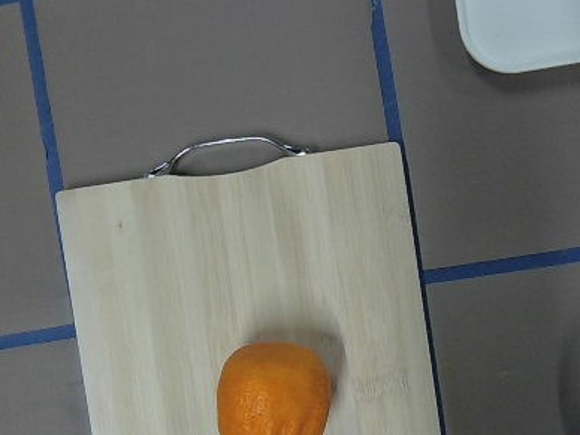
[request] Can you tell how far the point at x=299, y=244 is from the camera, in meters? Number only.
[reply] 0.476
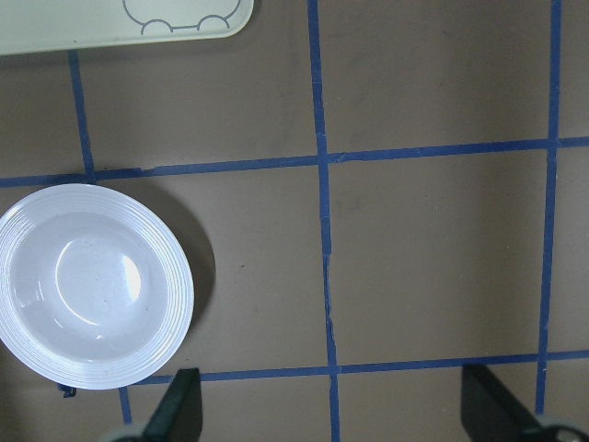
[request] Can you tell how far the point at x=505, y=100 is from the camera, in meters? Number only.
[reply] 0.432
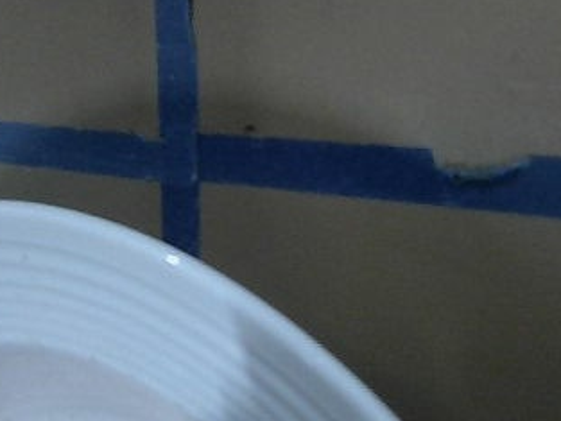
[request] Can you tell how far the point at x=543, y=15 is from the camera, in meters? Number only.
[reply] 0.126
